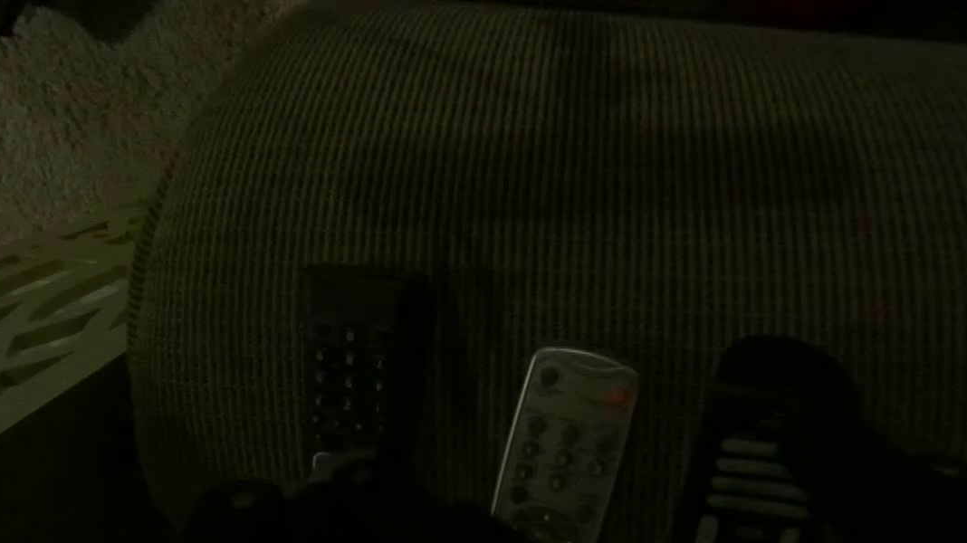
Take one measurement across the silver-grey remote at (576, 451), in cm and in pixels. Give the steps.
Real span ≈ 4.6 cm
Opposite edges: (509, 433), (620, 464)
Span in the image = √((620 − 509)² + (464 − 433)²) = 115 px
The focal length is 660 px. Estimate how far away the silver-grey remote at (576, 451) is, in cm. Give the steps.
Depth = focal length × real span ÷ span in the image = 660 × 4.6 ÷ 115 = 26.4 cm
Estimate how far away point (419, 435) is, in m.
0.30
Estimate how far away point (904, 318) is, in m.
0.26
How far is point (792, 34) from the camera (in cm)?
35.4
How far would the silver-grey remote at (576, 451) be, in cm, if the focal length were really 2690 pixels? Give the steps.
Depth = focal length × real span ÷ span in the image = 2690 × 4.6 ÷ 115 = 107.6 cm
